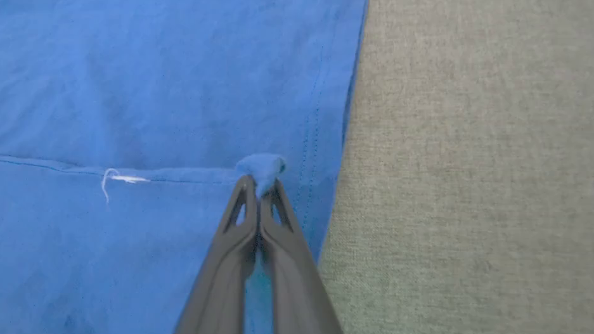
Which is further off, the spot at (140,285) or the spot at (78,100)?
The spot at (78,100) is farther.
From the spot at (255,92), how far is the spot at (14,317)?
Roughly 17.1 centimetres.
How much distance separates the camera from the spot at (226,11)?
Roughly 17.8 centimetres.
